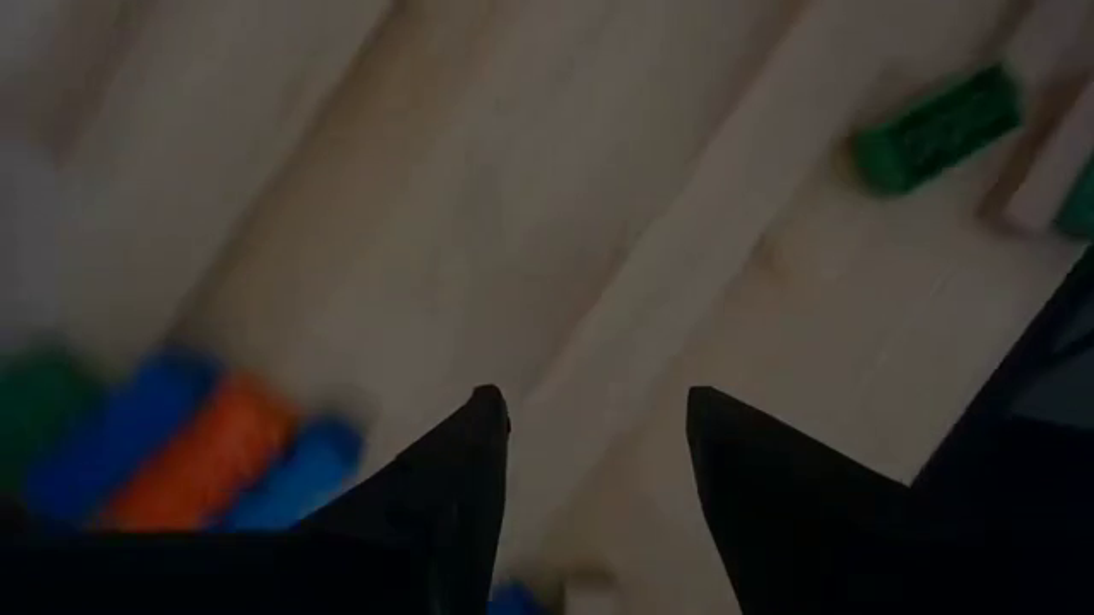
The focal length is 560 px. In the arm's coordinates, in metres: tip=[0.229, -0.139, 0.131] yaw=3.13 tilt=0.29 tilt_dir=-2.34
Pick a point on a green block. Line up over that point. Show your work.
Green block: at (941, 125)
Where the gripper would land: (512, 314)
Offset right in the picture ~ 0.183 m
Offset up in the picture ~ 0.081 m
Picture right, in the arm's axes = (cos(yaw), sin(yaw)) = (cos(3.13), sin(3.13)) = (-1.000, 0.012)
Picture up, in the arm's axes = (-sin(yaw), cos(yaw)) = (-0.012, -1.000)
Move = offset right * picture right + offset up * picture up = 0.183 * (-1.000, 0.012) + 0.081 * (-0.012, -1.000) = (-0.184, -0.079) m
New position = tip + move = (0.229, -0.139) + (-0.184, -0.079) = (0.045, -0.218) m
Distance to move = sqrt((-0.184)**2 + (-0.079)**2) = 0.200 m
Already lined up (within 0.02 m)? 0.200 >= 0.02, so no
